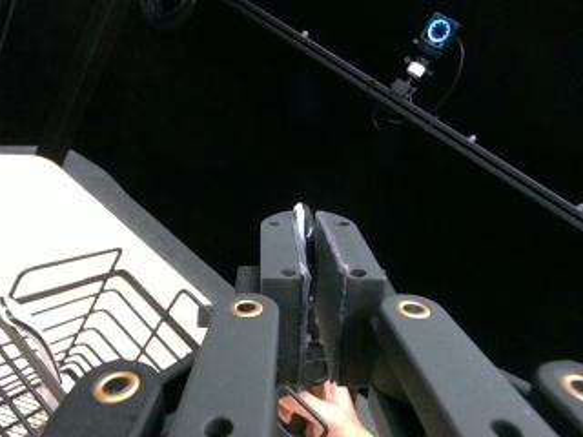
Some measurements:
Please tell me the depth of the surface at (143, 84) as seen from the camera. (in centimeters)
About 144.0cm from the camera.

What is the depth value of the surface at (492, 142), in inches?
I'd estimate 41.2in.

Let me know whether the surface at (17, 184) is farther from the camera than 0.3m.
yes

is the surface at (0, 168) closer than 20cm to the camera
no

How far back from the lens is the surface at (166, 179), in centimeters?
Its depth is about 146.4cm.

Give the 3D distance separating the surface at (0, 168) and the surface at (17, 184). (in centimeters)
It's about 3.6cm.

